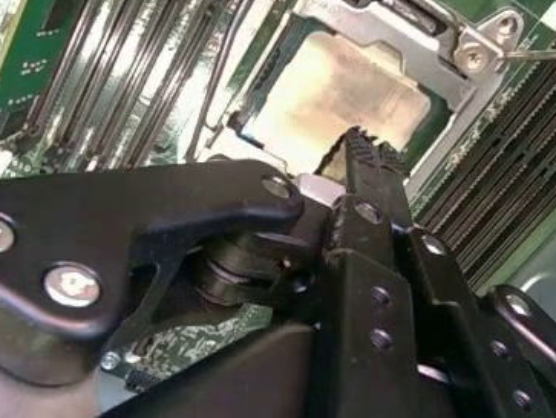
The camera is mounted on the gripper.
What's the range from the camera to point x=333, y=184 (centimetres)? 13.9 cm
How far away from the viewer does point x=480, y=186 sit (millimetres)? 198 mm
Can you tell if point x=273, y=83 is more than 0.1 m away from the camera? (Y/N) Y
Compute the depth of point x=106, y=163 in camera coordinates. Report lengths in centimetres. 19.4 cm
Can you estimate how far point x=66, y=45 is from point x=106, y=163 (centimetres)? 3.9 cm
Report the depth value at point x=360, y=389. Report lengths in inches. 2.8 in
